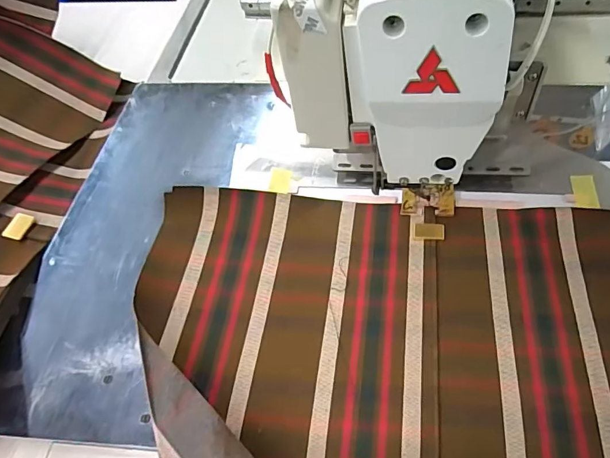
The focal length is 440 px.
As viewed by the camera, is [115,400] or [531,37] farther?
[531,37]

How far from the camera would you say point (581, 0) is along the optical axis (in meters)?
0.556

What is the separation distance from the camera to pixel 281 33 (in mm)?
283

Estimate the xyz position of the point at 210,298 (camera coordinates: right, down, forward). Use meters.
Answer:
(-0.089, 0.066, 0.449)

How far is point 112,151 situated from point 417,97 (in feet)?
1.401

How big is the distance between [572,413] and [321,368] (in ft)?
0.688

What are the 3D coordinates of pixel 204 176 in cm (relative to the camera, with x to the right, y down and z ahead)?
(-11.5, -6.3, 54.3)

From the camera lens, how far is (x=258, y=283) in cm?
44.9

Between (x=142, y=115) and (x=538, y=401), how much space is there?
566 millimetres

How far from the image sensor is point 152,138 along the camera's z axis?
59.2 cm

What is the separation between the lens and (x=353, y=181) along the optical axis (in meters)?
0.503

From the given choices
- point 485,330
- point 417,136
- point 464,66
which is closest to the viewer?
point 464,66

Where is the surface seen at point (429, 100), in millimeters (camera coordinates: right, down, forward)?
(87, -90, 295)

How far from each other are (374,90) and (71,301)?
0.370 metres

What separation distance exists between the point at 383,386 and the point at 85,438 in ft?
0.818

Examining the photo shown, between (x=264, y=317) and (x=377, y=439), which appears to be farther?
(x=264, y=317)

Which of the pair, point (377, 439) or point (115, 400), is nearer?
point (377, 439)

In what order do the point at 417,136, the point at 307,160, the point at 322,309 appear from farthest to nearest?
the point at 307,160, the point at 322,309, the point at 417,136

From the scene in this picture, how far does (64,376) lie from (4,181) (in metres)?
0.252

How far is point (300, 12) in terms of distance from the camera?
0.881 feet

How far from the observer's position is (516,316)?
388 millimetres

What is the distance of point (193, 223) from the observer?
0.484 meters

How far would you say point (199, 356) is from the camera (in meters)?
0.421
